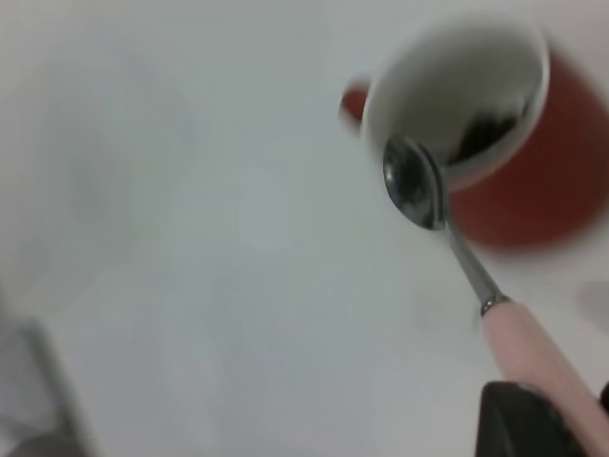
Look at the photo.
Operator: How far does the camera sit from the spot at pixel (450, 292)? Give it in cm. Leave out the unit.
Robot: 37.8
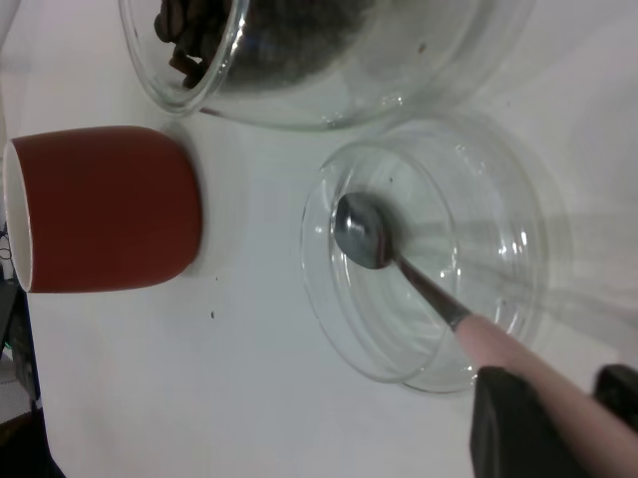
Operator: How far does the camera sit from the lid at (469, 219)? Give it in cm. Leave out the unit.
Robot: 18.2
